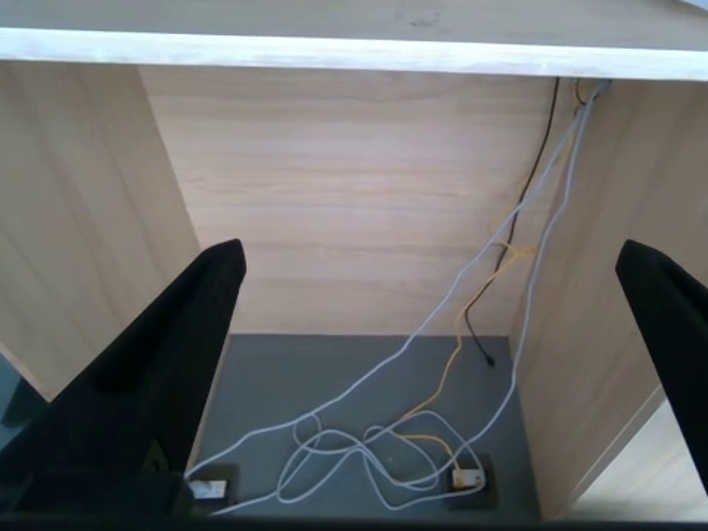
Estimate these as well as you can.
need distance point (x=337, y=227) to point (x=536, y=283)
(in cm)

around 46.8 centimetres

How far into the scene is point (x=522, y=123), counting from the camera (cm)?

around 88.9 centimetres

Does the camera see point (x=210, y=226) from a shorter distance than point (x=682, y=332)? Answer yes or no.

no

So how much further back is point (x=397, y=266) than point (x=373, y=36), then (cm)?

around 91.9 centimetres

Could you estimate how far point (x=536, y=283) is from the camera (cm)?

around 109.6 centimetres

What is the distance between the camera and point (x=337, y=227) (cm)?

around 109.3 centimetres

